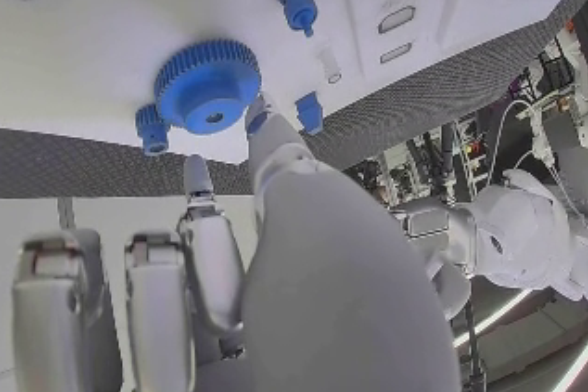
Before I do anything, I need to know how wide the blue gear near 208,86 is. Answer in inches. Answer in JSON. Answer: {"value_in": 2.3}
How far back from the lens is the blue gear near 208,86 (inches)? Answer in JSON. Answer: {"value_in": 4.9}
